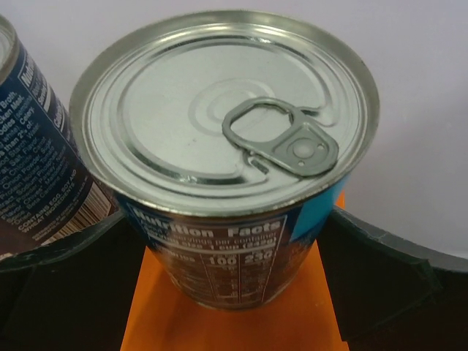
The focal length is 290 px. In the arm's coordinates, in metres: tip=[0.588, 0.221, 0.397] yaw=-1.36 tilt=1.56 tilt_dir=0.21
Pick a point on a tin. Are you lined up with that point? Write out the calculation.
Tin: pixel (227, 123)
Going straight down, the gripper lands at: (230, 208)
Gap right in the picture ~ 0.001 m
Gap up in the picture ~ -0.022 m (as if seen from straight overhead; perspective puts the point's pixel above the landing spot)
Picture right, in the arm's axes = (cos(yaw), sin(yaw)) = (cos(-1.36), sin(-1.36)) = (0.209, -0.978)
Picture up, in the arm's axes = (-sin(yaw), cos(yaw)) = (0.978, 0.209)
Move = gap right * picture right + gap up * picture up = 0.001 * (0.209, -0.978) + (-0.022) * (0.978, 0.209) = (-0.021, -0.006) m
New position = tip + move = (0.588, 0.221) + (-0.021, -0.006) = (0.567, 0.215) m
Length of the move = sqrt((-0.021)**2 + (-0.006)**2) = 0.022 m
Lined up (within 0.02 m)? 0.022 >= 0.02, so no
